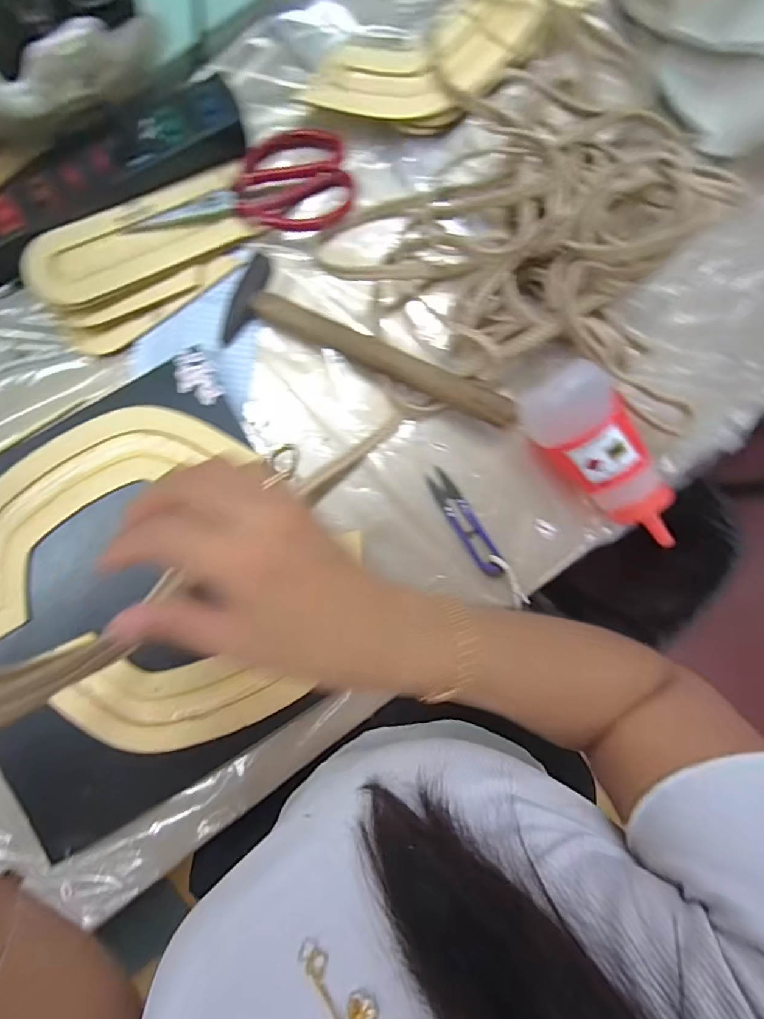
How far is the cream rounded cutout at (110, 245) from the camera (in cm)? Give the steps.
Edge pixels: (21, 264), (229, 184)
Physical size parallel to the image plane ~ 18.8 cm
Size in pixels = sqrt((229 - 21)**2 + (264 - 184)**2) = 223 px
Focal length ~ 480 px
Distance = focal length * physical size / size in pixels = 480 * 18.8 / 223 = 40.5 cm
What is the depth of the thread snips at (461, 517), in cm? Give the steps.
Edge pixels: (433, 471), (500, 578)
Physical size parallel to the image plane ~ 10.6 cm
Size in pixels = sqrt((500 - 433)**2 + (578 - 471)**2) = 126 px
Distance = focal length * physical size / size in pixels = 480 * 10.6 / 126 = 40.4 cm
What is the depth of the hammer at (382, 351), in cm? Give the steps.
Edge pixels: (226, 314), (514, 407)
Physical size parallel to the image plane ~ 25.2 cm
Size in pixels = sqrt((514 - 226)**2 + (407 - 314)**2) = 303 px
Distance = focal length * physical size / size in pixels = 480 * 25.2 / 303 = 39.9 cm
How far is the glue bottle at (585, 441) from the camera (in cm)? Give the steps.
Edge pixels: (562, 360), (663, 547)
Physical size parallel to the image plane ~ 16.6 cm
Size in pixels = sqrt((663 - 562)**2 + (547 - 360)**2) = 213 px
Distance = focal length * physical size / size in pixels = 480 * 16.6 / 213 = 37.4 cm
